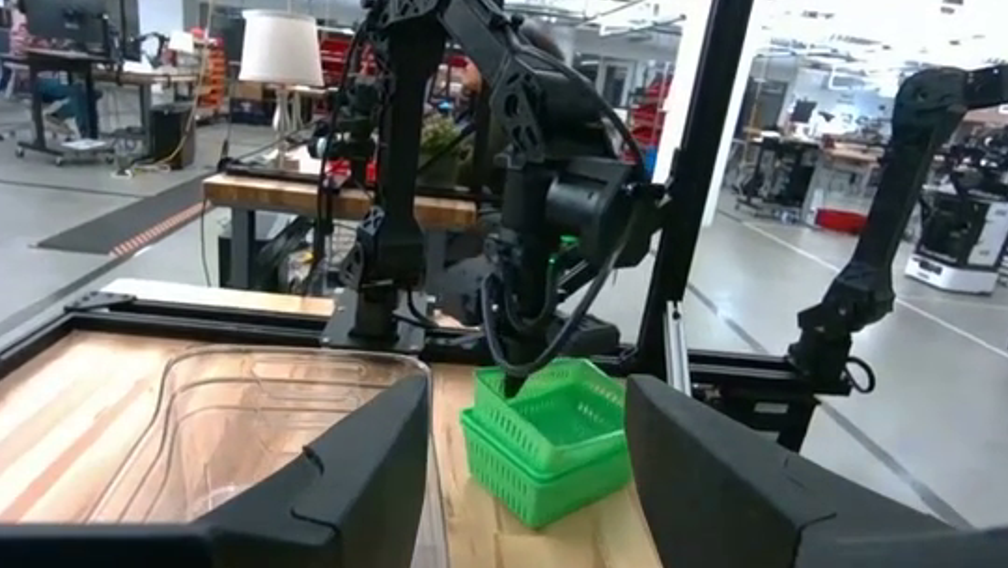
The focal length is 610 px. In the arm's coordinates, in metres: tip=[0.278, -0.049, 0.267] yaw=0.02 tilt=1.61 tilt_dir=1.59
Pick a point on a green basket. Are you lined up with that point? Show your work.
Green basket: at (542, 497)
Going straight down, the gripper lands: below the picture
Gap right in the picture: about 0.070 m
Gap up in the picture: about 0.326 m
Picture right, in the arm's axes = (cos(yaw), sin(yaw)) = (cos(0.02), sin(0.02)) = (1.000, 0.020)
Picture up, in the arm's axes = (-sin(yaw), cos(yaw)) = (-0.020, 1.000)
Move = gap right * picture right + gap up * picture up = 0.070 * (1.000, 0.020) + 0.326 * (-0.020, 1.000) = (0.063, 0.327) m
New position = tip + move = (0.278, -0.049) + (0.063, 0.327) = (0.341, 0.278) m
Distance to move = sqrt(0.063^2 + 0.327^2) = 0.333 m
Lined up (within 0.02 m)? 0.333 >= 0.02, so no
